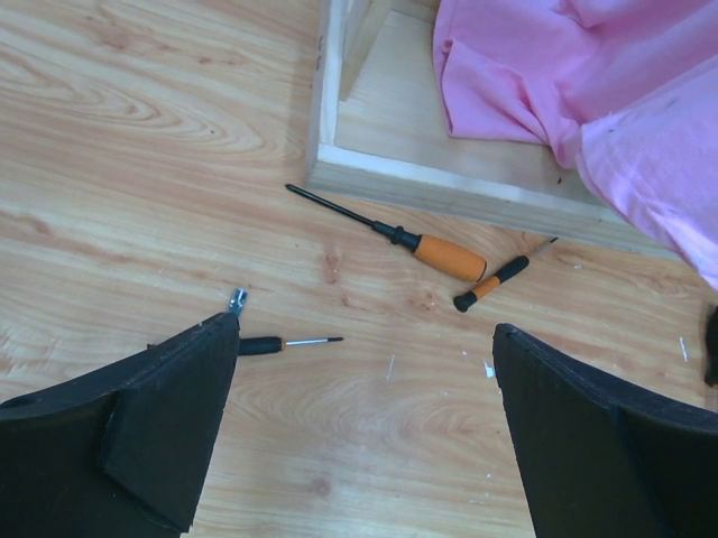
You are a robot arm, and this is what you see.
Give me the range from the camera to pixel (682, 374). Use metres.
Approximately 0.464 m.
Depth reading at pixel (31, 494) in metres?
Approximately 0.061 m.
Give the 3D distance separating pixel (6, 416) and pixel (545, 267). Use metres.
Approximately 0.446 m.
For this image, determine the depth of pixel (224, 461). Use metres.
Approximately 0.304 m.
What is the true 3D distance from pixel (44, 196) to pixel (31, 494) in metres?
Approximately 0.321 m.
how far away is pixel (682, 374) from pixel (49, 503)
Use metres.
Approximately 0.561 m.
